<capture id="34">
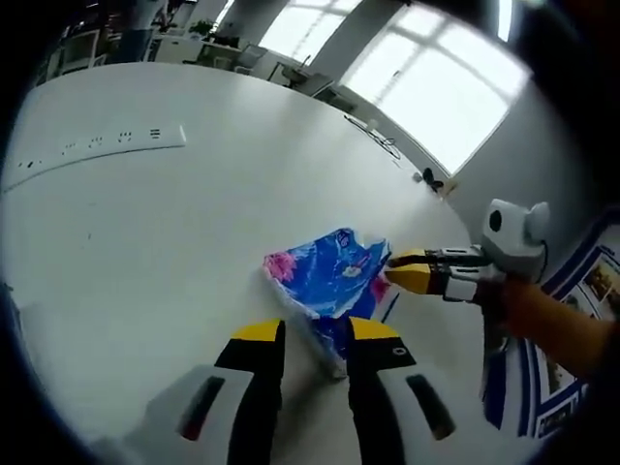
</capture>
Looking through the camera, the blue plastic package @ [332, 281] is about 0.170 metres away.
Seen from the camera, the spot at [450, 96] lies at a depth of 1.407 metres.
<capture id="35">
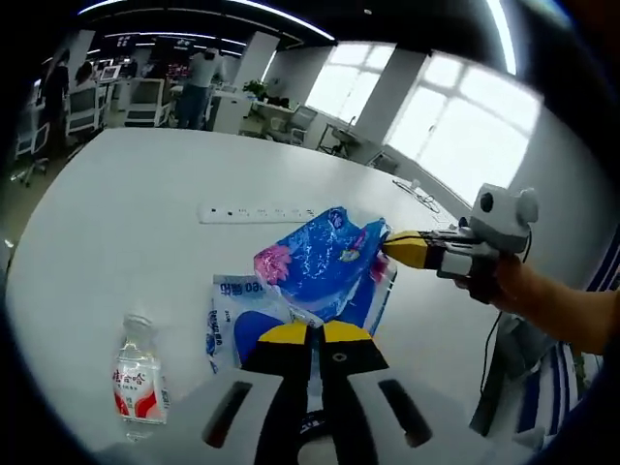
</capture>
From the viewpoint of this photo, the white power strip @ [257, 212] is 0.409 metres away.
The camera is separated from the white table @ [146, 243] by 0.230 metres.
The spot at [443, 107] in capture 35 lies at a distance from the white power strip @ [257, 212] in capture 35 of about 2.738 metres.
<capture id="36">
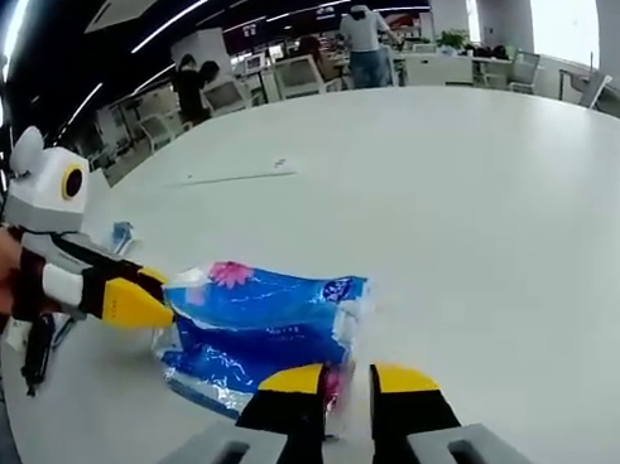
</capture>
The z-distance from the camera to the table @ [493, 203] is 0.208 metres.
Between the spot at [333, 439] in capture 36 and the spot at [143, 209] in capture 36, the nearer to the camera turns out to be the spot at [333, 439] in capture 36.
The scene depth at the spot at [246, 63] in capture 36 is 3.095 metres.
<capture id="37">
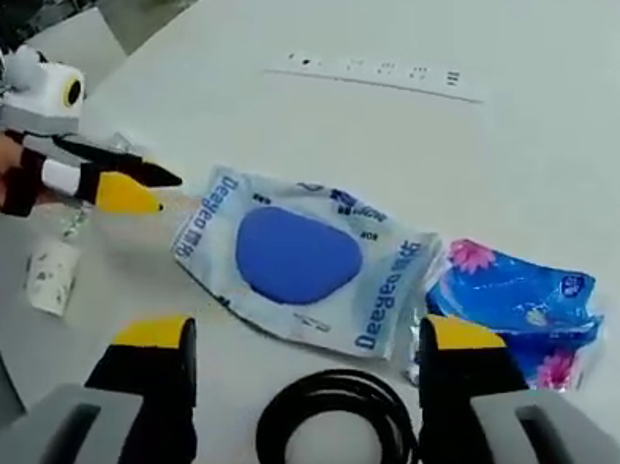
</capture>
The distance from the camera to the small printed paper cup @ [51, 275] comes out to 0.281 metres.
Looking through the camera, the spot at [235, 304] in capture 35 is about 0.225 metres away.
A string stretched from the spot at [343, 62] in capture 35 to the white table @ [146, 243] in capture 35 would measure 4.510 metres.
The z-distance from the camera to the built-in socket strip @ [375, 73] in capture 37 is 0.369 metres.
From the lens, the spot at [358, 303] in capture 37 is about 0.235 metres away.
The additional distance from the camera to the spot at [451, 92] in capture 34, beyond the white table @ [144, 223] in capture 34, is 1.270 metres.
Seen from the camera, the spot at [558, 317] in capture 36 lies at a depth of 0.108 metres.
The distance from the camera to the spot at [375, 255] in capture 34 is 0.192 metres.
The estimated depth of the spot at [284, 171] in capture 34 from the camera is 0.264 metres.
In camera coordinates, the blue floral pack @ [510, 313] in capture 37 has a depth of 0.202 metres.
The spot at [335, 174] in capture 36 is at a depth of 0.318 metres.
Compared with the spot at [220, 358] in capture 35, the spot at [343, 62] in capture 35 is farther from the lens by 2.901 metres.
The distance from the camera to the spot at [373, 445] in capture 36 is 0.096 metres.
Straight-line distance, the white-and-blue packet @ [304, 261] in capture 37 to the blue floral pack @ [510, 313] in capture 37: 0.161 metres.
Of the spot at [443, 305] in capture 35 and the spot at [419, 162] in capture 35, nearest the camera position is the spot at [443, 305] in capture 35.
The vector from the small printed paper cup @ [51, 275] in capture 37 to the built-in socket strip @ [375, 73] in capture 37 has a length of 0.447 metres.
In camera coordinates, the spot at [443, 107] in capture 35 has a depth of 1.873 metres.
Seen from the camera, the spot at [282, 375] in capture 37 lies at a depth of 0.234 metres.
